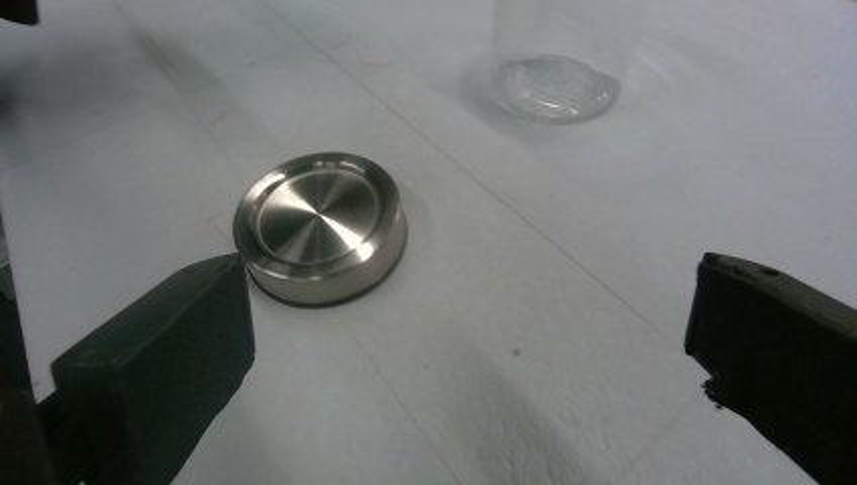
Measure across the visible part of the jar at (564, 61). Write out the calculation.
Real span ≈ 8.4 cm
Edges: (494, 61), (629, 61)
Span in the image = 629 − 494 = 135 px
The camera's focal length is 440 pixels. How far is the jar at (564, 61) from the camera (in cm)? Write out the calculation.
Distance from the camera = focal length × real span / span in the image = 440 × 8.4 / 135 = 27.4 cm
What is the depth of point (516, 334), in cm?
16.9
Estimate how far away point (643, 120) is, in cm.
23.9
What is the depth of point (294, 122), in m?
0.254
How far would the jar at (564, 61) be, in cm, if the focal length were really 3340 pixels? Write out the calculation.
Distance from the camera = focal length × real span / span in the image = 3340 × 8.4 / 135 = 207.8 cm
